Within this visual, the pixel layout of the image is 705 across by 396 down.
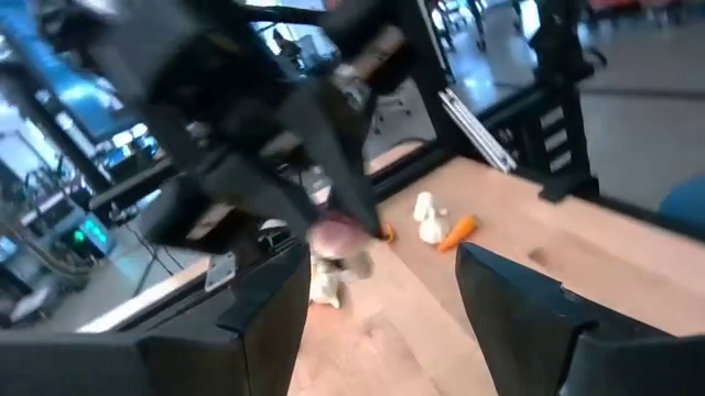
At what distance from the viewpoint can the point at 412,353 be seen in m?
0.31

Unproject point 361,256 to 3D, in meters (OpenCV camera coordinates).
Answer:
(0.003, 0.026, 0.170)

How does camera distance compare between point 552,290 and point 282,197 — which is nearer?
point 552,290

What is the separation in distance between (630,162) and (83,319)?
377.7 centimetres

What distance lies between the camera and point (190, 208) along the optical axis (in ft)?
0.64

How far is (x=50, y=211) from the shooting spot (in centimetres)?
374.6

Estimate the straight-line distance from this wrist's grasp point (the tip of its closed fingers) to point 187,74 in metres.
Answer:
0.13

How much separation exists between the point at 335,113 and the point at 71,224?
484.6 centimetres

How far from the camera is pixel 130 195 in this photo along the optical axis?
1.01 m

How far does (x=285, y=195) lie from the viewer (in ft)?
0.58

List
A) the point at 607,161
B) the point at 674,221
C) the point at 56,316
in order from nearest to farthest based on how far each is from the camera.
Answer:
the point at 674,221, the point at 607,161, the point at 56,316

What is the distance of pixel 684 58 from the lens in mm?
2021

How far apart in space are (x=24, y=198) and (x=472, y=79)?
4.56 metres

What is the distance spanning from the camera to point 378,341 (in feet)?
1.10

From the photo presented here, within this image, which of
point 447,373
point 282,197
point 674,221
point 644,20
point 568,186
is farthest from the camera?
point 644,20

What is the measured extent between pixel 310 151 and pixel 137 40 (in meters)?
0.09

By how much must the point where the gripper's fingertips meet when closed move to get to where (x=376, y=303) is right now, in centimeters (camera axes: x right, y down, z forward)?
(1.2, 8.9, 26.8)

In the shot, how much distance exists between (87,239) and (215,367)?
16.034 feet

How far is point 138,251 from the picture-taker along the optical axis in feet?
12.11

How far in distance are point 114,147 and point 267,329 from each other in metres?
1.15

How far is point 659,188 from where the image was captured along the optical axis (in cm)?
131.9

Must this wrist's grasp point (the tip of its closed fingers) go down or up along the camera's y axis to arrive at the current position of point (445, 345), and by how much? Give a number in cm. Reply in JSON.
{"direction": "down", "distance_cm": 10.3}

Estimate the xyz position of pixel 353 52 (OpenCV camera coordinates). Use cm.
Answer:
(-0.1, -7.8, 18.6)

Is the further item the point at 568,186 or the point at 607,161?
the point at 607,161

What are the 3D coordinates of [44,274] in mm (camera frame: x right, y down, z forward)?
(-3120, 734, 3544)

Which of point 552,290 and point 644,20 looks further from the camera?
point 644,20

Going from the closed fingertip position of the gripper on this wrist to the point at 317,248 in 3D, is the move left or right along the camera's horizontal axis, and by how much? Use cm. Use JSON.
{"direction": "left", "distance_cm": 2.7}
